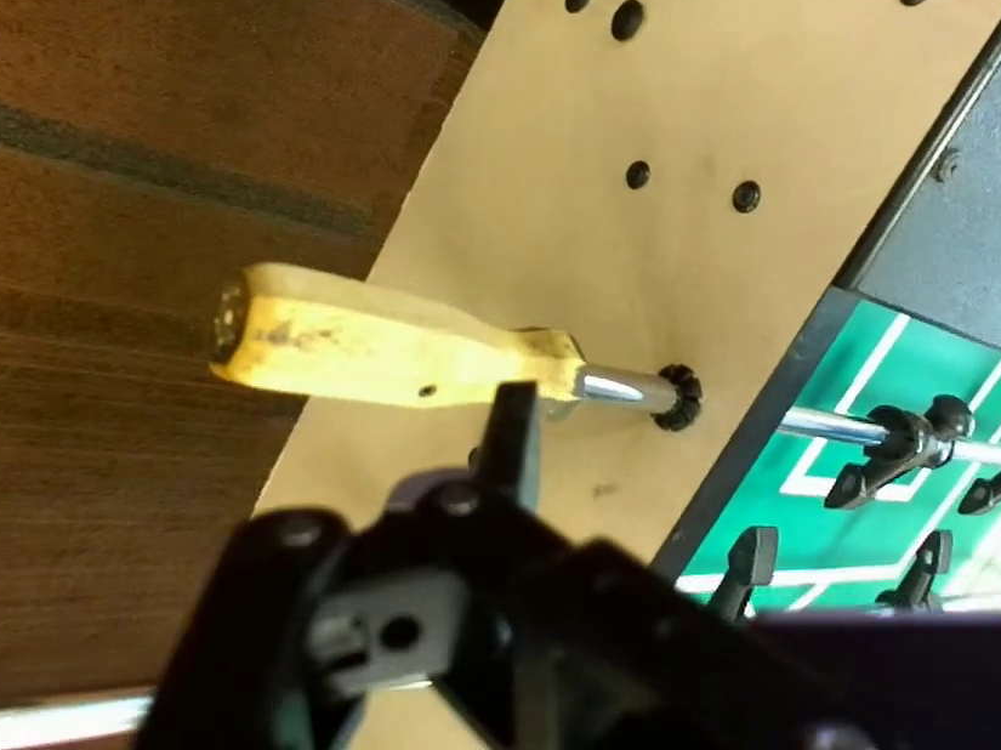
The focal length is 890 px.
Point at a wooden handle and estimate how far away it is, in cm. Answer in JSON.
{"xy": [325, 335], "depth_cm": 25.5}
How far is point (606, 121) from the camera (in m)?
0.455
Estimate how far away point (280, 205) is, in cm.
119.7
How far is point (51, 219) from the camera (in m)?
1.059
